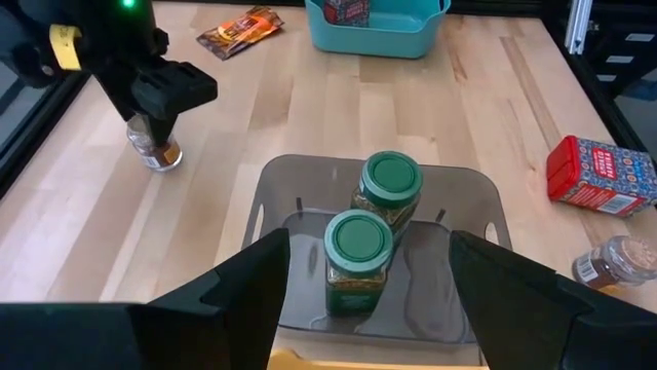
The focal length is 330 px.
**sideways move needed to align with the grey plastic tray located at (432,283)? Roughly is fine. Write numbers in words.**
Right: eighty-four millimetres

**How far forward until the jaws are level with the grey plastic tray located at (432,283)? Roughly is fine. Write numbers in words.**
One hundred sixty-six millimetres

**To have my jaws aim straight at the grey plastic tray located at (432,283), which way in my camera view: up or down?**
Down

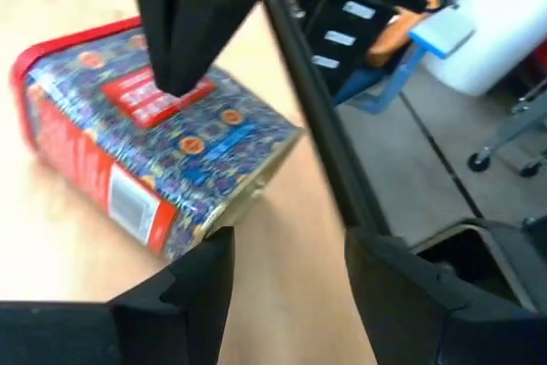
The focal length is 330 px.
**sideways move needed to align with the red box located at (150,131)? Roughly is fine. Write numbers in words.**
Left: forty millimetres

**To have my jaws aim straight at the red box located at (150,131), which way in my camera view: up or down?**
Up

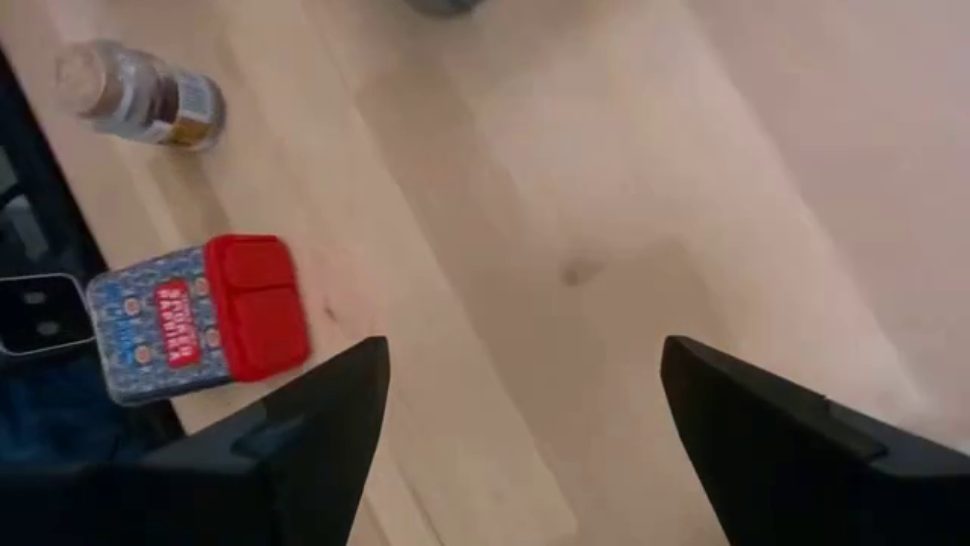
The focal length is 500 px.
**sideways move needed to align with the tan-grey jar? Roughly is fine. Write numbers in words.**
Left: one hundred sixty-two millimetres

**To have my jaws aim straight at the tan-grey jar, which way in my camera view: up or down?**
Up

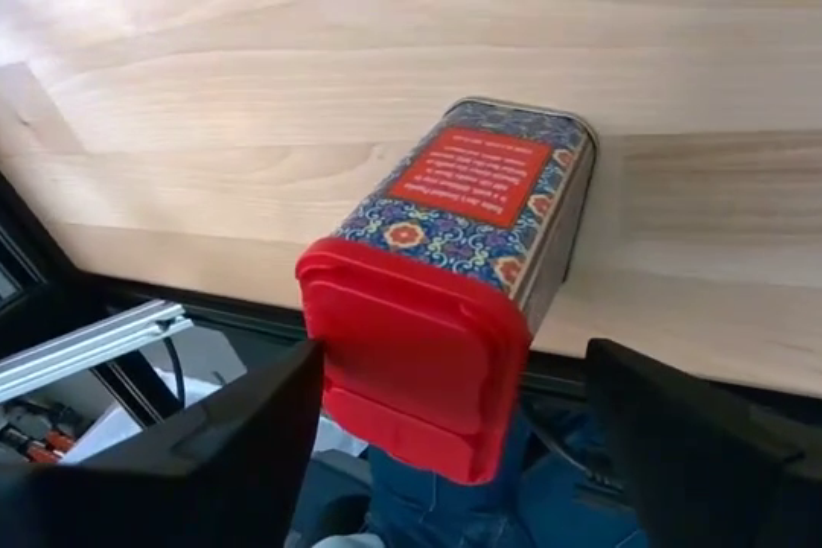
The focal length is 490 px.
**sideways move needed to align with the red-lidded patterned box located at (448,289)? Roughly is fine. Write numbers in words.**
Left: five millimetres

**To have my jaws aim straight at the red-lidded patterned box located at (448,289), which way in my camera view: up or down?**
Up

